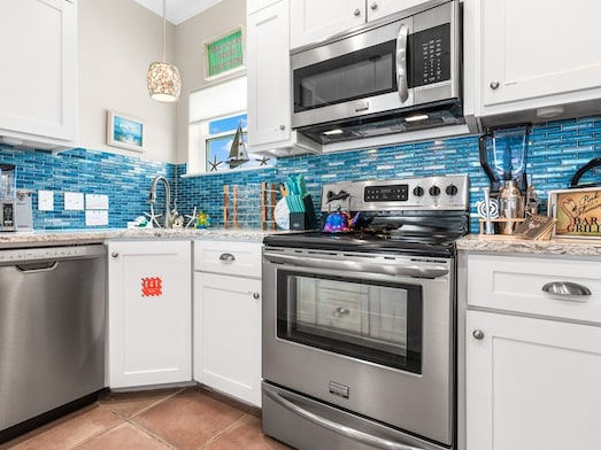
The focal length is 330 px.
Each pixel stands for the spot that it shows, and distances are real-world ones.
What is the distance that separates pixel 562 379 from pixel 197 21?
332 cm

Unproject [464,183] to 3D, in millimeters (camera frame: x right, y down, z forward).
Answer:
(794, -206, 1697)

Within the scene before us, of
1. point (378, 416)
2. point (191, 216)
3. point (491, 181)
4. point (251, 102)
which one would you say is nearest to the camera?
point (378, 416)

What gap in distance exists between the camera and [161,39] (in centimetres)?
291

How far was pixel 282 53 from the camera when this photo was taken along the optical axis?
1.88 metres

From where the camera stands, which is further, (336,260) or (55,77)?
(55,77)

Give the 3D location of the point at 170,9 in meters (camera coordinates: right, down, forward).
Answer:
(-1.15, -1.90, 2.85)

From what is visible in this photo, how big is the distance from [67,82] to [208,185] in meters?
1.17

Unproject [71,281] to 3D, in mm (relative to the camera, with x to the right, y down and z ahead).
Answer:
(-1179, 292, 1633)

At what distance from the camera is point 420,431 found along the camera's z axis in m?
1.22

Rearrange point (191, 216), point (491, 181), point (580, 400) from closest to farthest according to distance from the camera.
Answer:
point (580, 400), point (491, 181), point (191, 216)

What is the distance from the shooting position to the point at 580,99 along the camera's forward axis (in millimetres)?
1275

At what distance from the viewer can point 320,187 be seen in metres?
2.15

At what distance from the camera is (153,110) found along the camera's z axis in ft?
9.25

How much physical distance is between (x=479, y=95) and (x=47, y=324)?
2207mm

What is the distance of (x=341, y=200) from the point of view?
2013 mm

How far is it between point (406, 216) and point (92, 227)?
2.16 meters

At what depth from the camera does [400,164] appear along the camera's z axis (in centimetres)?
190

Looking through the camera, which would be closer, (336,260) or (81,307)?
(336,260)

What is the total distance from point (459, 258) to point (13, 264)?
6.08 ft

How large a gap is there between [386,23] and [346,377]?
155 cm

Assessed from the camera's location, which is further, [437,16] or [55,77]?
[55,77]

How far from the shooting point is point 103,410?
173 cm
